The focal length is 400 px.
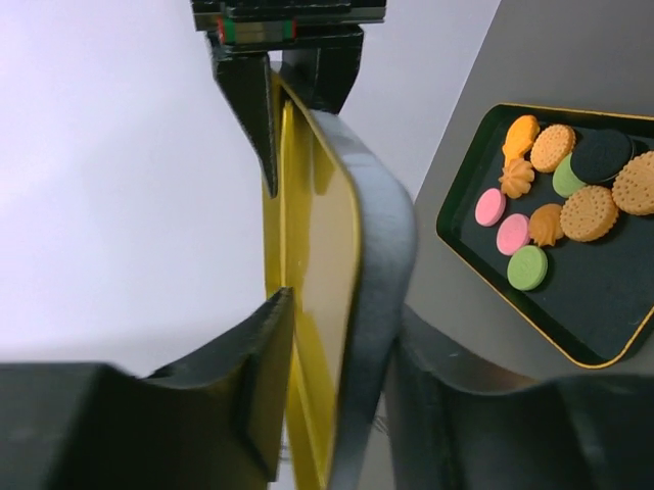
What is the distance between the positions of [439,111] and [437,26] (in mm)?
123

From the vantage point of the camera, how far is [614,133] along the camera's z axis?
0.319m

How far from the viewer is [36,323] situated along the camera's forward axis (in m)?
0.646

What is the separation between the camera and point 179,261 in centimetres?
64.9

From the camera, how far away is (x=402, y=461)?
9.4 centimetres

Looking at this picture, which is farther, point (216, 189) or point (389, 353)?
point (216, 189)

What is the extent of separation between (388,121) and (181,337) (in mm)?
508

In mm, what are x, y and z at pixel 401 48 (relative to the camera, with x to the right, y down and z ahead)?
(102, -293, 590)

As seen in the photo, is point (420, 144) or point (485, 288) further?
point (420, 144)

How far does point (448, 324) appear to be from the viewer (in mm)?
494

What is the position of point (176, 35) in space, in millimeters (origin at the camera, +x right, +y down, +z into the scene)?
(-209, -282, 530)

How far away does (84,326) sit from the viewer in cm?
66.1

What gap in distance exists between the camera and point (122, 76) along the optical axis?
1.760 feet

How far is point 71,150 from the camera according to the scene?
1.838ft

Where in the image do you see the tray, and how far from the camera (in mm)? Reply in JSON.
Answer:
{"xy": [613, 306], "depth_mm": 297}

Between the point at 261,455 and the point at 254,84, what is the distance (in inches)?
5.73

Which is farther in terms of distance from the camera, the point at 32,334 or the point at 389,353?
the point at 32,334

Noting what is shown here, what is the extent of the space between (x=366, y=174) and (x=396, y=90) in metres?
0.578
